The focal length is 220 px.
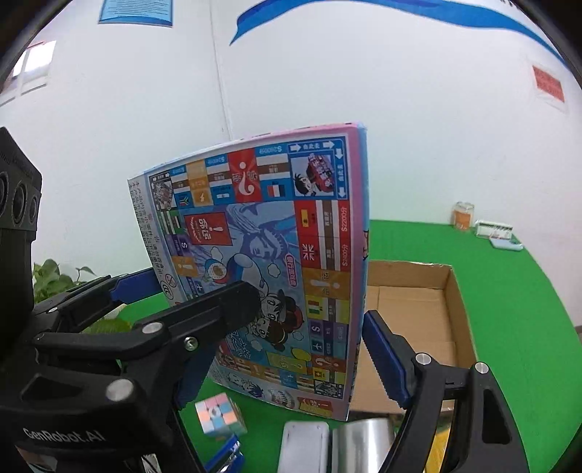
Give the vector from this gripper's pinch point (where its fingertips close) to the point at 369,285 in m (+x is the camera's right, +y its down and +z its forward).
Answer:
(0.213, 0.052, 0.455)

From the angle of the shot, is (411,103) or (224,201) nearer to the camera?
(224,201)

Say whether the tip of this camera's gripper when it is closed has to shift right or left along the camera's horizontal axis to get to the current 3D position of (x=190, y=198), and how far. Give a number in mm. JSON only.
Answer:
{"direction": "left", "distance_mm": 48}

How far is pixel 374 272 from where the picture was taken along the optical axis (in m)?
0.565

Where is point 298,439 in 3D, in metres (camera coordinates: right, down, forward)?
(0.012, 0.263, 0.237)

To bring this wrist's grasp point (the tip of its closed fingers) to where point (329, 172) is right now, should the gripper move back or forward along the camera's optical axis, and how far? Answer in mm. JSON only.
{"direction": "back", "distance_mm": 57}

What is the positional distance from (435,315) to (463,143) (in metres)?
0.760

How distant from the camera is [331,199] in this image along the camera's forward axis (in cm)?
7.6

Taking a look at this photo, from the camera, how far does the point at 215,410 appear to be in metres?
0.263

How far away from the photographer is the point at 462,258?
626 millimetres

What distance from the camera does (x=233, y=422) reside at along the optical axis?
24.5 cm

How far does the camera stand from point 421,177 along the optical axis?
2.666 feet

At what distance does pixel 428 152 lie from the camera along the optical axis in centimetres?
75.4

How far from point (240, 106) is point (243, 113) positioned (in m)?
0.047

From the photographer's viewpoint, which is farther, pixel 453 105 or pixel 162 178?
pixel 453 105

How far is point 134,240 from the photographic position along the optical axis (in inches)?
27.94

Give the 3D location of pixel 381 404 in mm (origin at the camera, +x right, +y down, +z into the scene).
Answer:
(141, 236, 272)

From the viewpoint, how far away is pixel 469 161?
680 millimetres

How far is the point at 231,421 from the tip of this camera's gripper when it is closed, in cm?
24.7

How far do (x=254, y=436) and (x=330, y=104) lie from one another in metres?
1.123

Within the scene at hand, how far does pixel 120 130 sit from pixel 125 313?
0.645 meters

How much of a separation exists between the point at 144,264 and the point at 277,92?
96.5cm

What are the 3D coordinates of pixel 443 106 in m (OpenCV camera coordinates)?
(0.638, -0.610, 0.630)

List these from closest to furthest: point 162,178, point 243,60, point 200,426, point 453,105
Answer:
point 162,178, point 200,426, point 453,105, point 243,60

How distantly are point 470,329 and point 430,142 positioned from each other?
2.552 feet

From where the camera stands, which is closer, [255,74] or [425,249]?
[425,249]

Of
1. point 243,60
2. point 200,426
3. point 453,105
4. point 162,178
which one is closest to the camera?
point 162,178
